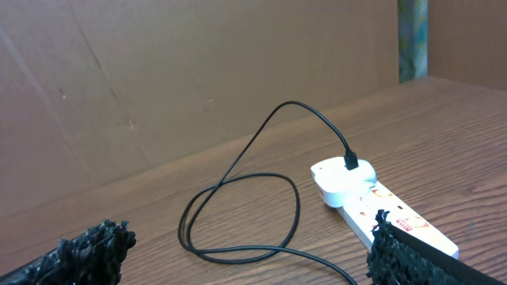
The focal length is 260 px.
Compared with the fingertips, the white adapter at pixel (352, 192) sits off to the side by twelve centimetres to the right.
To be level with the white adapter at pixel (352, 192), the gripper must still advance eighteen centimetres.
